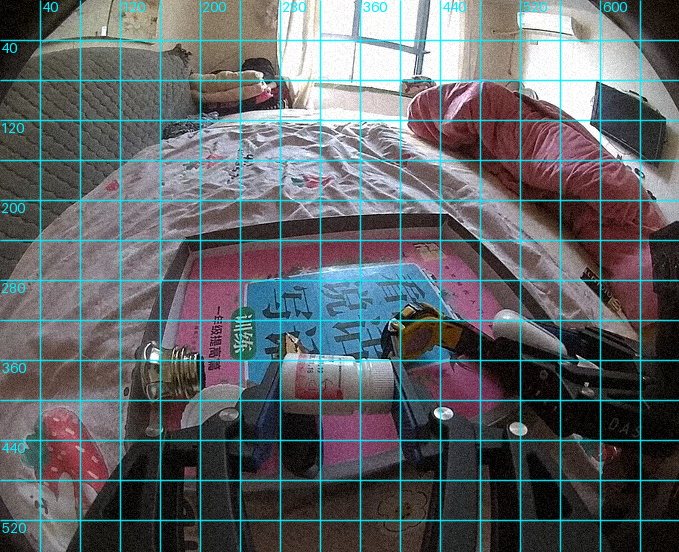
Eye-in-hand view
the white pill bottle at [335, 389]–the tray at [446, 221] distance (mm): 268
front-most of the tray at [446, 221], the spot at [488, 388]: spot at [488, 388]
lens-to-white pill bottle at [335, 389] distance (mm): 97
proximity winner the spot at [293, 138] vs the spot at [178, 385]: spot at [178, 385]
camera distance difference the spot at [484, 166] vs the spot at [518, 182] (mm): 132
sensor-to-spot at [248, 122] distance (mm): 936
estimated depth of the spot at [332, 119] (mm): 881
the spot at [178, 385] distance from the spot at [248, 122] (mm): 1213
